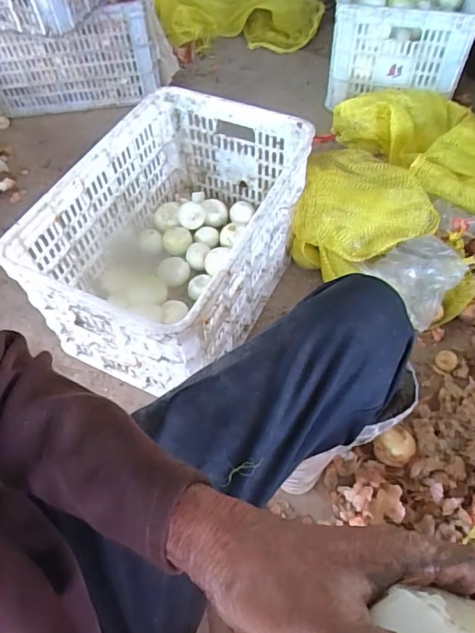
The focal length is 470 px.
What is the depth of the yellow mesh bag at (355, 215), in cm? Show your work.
Edge pixels: (292, 217), (438, 217)
Actual size ≈ 30.0 cm
Size in the image = 438 − 292 = 146 px
Distance = focal length × actual size / size in the image = 470 × 30.0 / 146 = 96.6 cm
